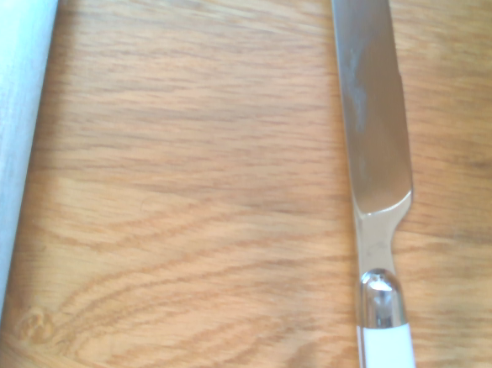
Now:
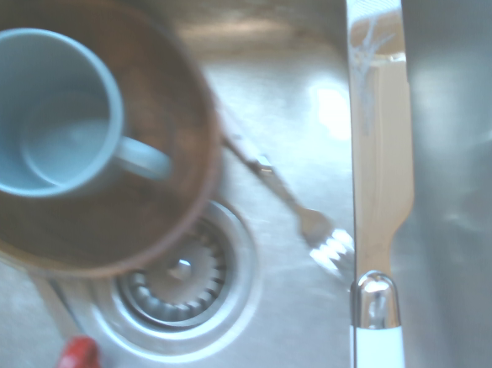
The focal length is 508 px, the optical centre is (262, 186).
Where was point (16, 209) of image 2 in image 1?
out of view
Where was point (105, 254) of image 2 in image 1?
out of view
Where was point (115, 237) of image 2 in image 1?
out of view
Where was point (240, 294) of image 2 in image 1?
out of view
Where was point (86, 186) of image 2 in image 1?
out of view
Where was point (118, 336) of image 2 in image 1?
out of view
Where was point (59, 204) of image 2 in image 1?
out of view
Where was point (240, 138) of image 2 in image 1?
out of view
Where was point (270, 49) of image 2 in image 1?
out of view
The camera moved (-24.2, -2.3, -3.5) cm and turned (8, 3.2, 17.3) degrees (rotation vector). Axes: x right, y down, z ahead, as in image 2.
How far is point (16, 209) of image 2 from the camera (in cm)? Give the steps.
In image 1: out of view, so can't triangulate
Depth ≈ 34.3 cm
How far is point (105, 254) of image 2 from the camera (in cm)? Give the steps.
In image 1: out of view, so can't triangulate
Depth ≈ 34.0 cm
